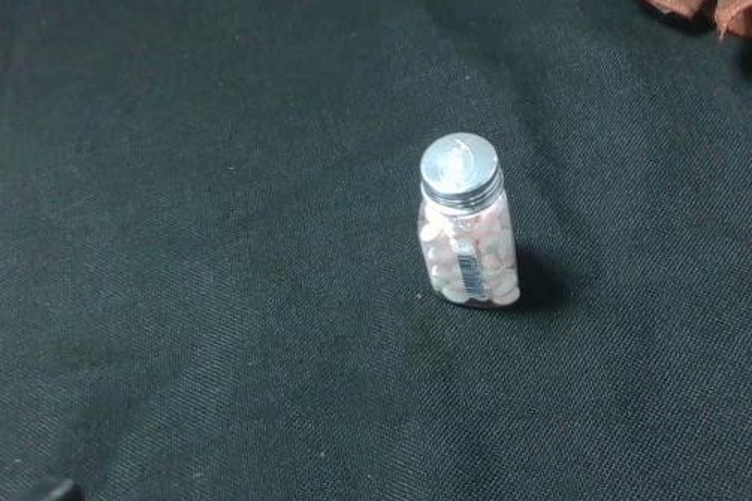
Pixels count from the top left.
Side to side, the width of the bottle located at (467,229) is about 1.6 inches.
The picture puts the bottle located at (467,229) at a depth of 14.4 inches.
